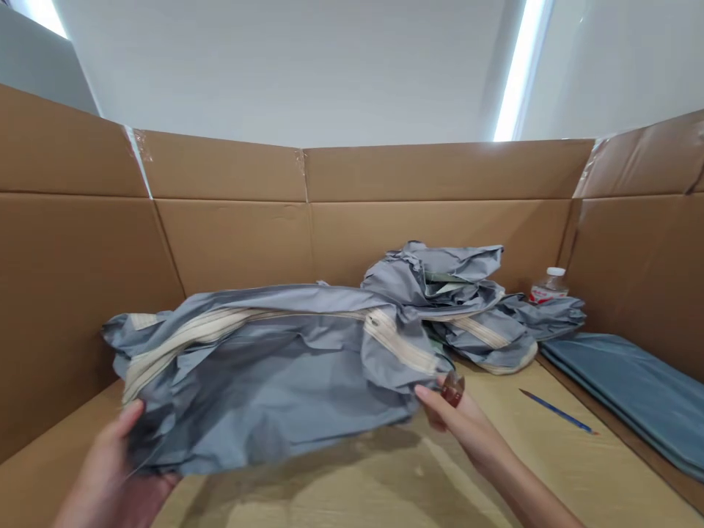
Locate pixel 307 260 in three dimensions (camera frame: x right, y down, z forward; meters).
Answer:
(-0.144, -0.013, 0.756)

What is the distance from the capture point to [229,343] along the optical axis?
20.9 cm

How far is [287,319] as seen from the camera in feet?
0.845

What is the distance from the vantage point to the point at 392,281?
0.483m

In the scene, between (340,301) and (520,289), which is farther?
(520,289)

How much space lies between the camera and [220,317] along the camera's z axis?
204 mm

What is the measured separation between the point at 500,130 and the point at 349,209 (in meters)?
0.606

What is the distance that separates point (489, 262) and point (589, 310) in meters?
0.425

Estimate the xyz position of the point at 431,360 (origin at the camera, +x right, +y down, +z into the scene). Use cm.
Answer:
(10.0, 16.1, 29.2)

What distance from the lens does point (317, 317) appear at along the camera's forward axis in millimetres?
266

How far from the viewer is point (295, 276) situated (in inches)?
30.38

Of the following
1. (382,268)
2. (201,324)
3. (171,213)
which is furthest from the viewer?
(171,213)

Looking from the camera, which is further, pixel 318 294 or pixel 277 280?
pixel 277 280

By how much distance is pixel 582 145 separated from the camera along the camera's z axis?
1.912 feet

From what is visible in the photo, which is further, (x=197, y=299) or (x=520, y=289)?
(x=520, y=289)

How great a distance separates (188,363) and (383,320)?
183mm

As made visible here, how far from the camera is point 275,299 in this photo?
0.238 meters

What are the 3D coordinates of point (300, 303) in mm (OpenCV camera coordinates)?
(-54, 54, 244)

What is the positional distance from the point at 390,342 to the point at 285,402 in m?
0.140

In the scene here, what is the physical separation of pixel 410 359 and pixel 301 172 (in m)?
0.638

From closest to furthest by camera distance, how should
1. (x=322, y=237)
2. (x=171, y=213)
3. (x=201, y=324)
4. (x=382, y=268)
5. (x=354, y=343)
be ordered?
(x=201, y=324) → (x=354, y=343) → (x=382, y=268) → (x=171, y=213) → (x=322, y=237)

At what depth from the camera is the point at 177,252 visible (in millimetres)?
608

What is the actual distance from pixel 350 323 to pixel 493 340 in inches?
13.63
